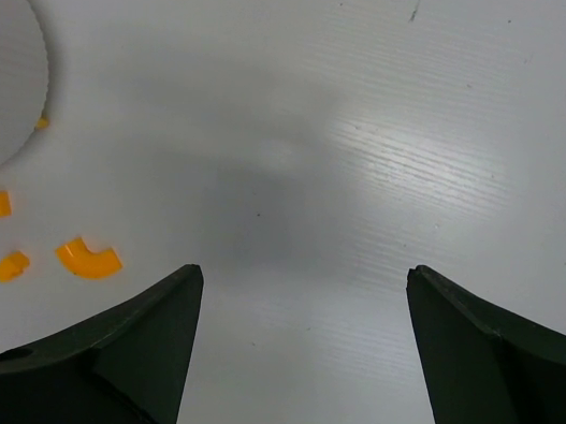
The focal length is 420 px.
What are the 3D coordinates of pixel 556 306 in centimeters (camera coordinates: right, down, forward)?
(19.3, 6.7, 28.3)

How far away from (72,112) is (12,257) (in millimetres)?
107

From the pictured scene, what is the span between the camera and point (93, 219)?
0.971ft

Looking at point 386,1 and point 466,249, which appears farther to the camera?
point 466,249

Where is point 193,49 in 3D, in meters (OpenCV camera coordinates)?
(-0.056, -0.103, 0.271)

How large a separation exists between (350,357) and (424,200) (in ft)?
0.409

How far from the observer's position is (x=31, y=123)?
27.8 centimetres

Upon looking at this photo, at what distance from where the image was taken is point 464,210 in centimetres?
27.6

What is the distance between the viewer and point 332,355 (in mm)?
302

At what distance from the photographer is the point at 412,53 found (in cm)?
26.1

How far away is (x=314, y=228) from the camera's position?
0.939 feet

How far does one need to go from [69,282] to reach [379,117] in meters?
0.242

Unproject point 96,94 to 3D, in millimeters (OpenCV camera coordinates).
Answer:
(-121, -76, 281)

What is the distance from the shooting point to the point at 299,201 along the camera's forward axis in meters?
0.284

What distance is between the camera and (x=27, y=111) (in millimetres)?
269

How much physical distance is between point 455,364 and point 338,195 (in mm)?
187

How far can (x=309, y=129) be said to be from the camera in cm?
27.5

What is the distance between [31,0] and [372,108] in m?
0.224

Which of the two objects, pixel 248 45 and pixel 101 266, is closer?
pixel 248 45

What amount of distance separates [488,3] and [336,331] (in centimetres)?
23.7

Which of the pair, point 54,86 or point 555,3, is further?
point 54,86
